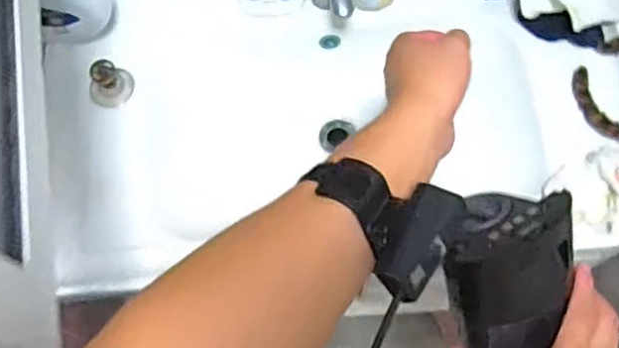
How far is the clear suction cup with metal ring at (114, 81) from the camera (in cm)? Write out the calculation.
Opposite edges: (109, 60), (109, 108)
Real span ~ 6.8 cm
Span in the image = 108 - 60 = 48 px
Focal length ~ 650 px
Distance from the camera = focal length * real span / span in the image = 650 * 6.8 / 48 = 92.1 cm
